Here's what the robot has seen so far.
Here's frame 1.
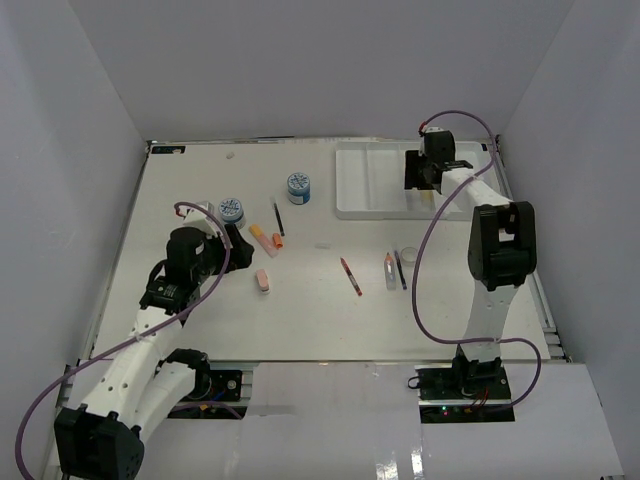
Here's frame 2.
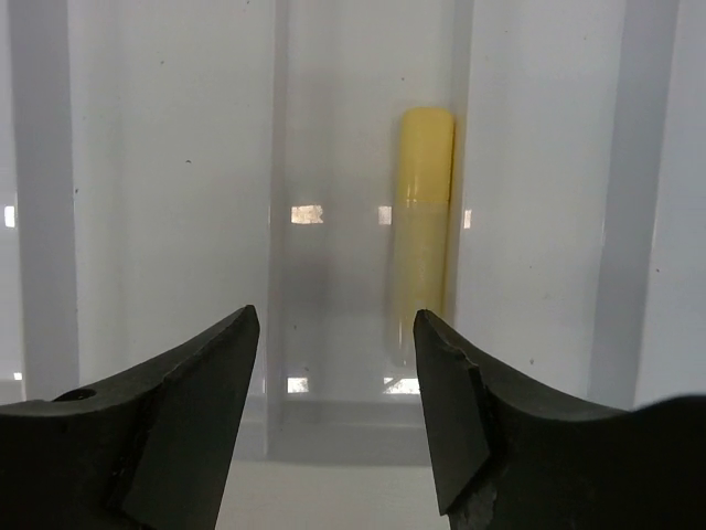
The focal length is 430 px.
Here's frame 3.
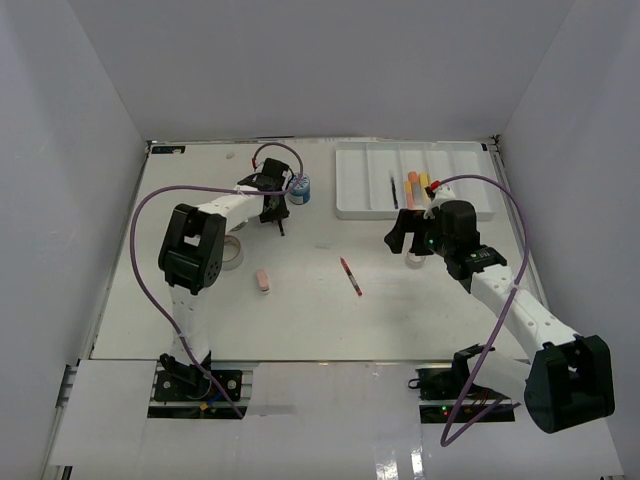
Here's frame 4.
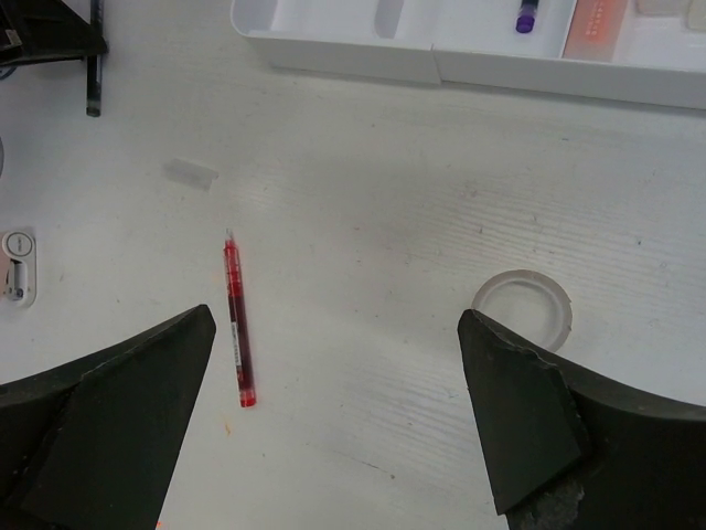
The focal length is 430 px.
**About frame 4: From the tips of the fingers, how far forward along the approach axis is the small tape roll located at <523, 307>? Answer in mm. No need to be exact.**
~57 millimeters.

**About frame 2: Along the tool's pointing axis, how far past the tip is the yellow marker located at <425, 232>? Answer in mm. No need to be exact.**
~55 millimeters.

